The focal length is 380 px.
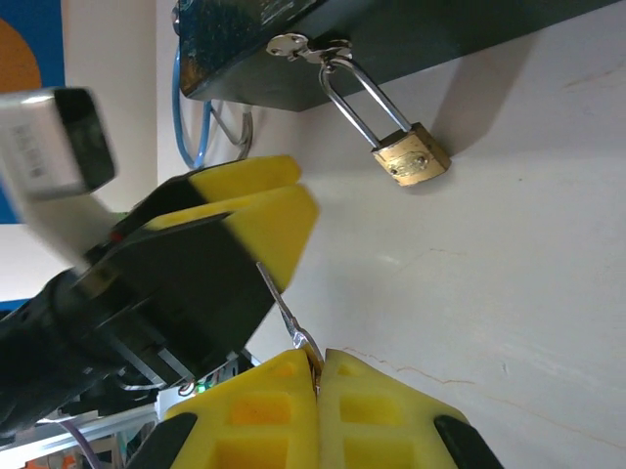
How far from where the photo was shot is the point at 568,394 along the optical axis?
0.479 feet

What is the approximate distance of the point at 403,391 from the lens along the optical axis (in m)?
0.072

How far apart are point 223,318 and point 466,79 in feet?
0.490

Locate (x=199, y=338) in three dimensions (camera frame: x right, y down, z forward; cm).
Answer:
(-4.3, 4.1, 14.9)

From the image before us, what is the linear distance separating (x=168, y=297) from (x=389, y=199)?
0.132m

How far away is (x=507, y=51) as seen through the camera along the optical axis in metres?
0.159

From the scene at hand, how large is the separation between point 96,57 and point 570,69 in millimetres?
693

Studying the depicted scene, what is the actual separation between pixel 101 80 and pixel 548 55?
67.8cm

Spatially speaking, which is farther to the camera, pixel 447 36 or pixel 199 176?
pixel 199 176

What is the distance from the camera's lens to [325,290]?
0.273 m

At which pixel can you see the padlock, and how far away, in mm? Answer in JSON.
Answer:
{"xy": [411, 154], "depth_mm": 179}

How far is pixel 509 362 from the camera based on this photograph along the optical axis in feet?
0.540

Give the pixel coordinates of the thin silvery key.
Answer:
(289,313)

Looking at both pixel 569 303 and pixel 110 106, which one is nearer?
pixel 569 303

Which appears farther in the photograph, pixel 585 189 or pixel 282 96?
pixel 282 96

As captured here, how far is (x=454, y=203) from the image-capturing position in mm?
183

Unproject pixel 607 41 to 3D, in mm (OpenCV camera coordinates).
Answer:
(103, -66, 131)

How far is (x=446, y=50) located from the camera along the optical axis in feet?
0.559

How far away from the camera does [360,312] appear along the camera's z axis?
0.798 feet
